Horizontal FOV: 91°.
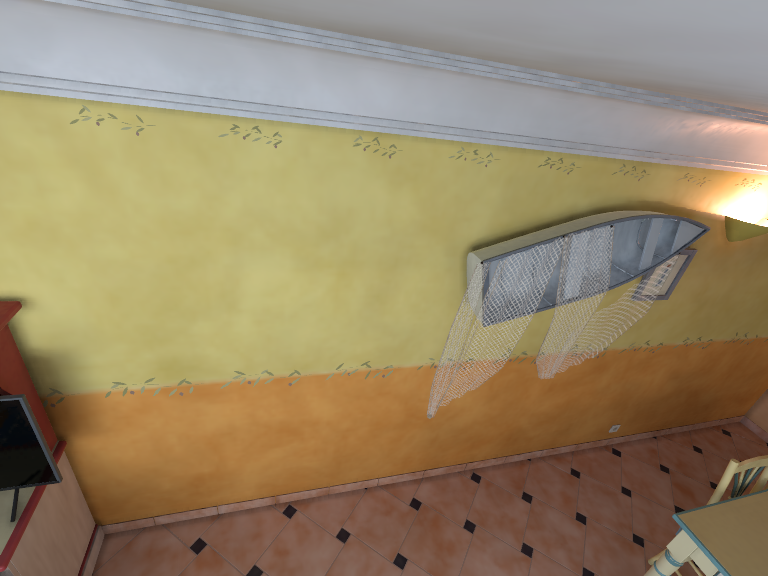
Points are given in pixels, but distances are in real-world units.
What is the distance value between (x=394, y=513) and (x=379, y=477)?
229 millimetres

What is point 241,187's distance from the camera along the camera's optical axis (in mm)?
1362

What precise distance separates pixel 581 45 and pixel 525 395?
2.34m

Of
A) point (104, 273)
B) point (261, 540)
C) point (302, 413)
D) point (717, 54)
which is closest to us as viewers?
point (717, 54)

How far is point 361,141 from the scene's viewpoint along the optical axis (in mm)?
1389

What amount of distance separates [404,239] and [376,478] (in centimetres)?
173.4

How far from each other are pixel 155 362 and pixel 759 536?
2879 mm

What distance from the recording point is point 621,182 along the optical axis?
1.80 metres

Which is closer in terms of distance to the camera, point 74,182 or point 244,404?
point 74,182

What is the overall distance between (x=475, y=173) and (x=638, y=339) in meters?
1.80

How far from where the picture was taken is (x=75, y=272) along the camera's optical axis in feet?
4.47

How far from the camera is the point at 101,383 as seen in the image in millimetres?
1624

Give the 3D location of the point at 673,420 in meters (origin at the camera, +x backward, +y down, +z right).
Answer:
(-3.287, 1.144, 2.500)

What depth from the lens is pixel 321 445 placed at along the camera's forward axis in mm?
2219

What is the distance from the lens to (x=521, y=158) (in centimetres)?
159.7

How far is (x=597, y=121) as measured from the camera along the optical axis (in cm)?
154.5

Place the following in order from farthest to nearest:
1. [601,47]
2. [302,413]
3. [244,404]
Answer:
[302,413], [244,404], [601,47]

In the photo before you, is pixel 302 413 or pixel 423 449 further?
pixel 423 449

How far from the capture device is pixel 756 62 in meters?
0.42

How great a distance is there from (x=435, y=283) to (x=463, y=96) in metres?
0.81

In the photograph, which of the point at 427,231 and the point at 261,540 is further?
the point at 261,540

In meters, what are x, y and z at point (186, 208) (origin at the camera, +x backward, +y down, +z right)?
(-1.350, -0.282, -0.700)

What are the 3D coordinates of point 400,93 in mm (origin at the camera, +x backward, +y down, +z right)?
(-1293, -661, 56)
